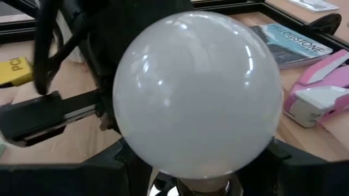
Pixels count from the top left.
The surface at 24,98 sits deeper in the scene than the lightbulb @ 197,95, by 20.3 centimetres.
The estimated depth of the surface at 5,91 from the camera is 26.8 centimetres.
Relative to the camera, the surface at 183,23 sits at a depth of 6.1 centimetres.
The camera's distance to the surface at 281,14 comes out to 40.5 centimetres.
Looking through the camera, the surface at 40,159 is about 18.8 centimetres away.
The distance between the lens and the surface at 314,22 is 33.7 centimetres.
